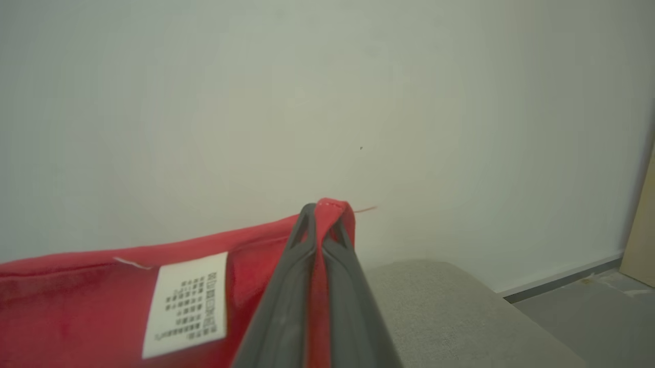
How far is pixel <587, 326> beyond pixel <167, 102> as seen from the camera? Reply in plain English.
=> Estimated 21.5 cm.
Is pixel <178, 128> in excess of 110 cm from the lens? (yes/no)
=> no
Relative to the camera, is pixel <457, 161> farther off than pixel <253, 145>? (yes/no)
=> yes
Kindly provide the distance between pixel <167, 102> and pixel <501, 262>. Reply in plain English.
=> I get 85.4 cm.
